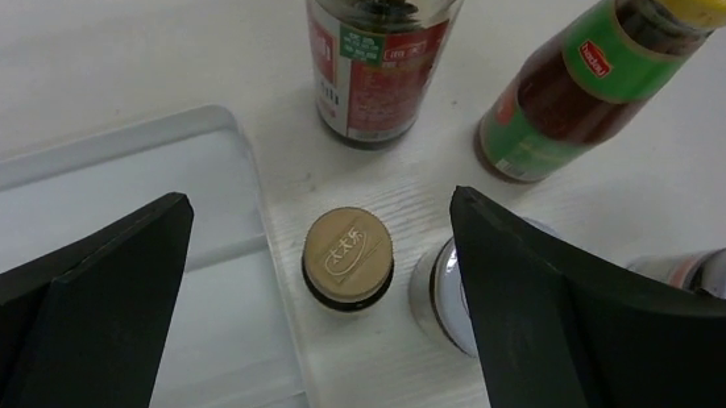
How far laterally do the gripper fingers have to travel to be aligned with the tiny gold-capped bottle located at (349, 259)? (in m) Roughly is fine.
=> right 0.01 metres
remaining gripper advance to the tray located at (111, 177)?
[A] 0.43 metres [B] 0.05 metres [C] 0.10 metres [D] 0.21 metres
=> C
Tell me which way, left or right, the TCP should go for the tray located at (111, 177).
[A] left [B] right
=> A
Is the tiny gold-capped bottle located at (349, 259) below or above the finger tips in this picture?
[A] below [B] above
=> A
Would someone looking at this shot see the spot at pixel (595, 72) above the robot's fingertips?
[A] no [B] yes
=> B
